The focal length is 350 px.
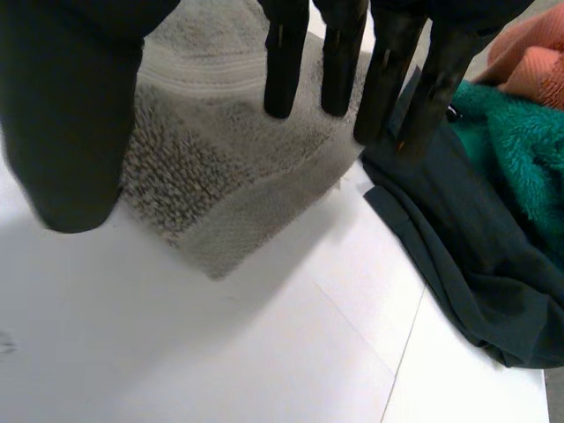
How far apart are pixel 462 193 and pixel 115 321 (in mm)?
205

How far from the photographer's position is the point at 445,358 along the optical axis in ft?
0.665

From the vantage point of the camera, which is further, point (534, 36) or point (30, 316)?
point (534, 36)

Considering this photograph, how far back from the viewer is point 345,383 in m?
0.153

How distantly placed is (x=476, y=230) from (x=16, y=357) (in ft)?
0.763

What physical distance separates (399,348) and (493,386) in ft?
0.285

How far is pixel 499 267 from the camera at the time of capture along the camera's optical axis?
0.719 feet

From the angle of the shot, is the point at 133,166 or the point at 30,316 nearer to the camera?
the point at 30,316

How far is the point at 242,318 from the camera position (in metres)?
0.140

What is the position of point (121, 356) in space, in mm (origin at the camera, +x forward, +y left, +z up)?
(110, 50, -47)

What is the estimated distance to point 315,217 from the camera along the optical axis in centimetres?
19.8

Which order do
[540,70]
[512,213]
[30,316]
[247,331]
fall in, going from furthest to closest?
[512,213]
[540,70]
[247,331]
[30,316]

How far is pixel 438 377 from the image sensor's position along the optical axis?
0.624ft

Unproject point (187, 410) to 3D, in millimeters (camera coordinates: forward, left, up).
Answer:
(113, 30, -66)

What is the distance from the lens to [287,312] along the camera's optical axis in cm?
15.4

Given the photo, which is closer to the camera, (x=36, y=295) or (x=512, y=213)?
(x=36, y=295)

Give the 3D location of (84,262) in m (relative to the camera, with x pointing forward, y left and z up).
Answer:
(0.118, 0.067, -0.018)

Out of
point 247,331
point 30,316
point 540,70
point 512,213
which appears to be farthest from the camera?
point 512,213

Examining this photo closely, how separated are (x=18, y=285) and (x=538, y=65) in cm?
25.5

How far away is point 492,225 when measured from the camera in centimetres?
21.4

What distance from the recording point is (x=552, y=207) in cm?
20.3

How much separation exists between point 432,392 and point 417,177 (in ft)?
0.415

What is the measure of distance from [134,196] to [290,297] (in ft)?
0.264
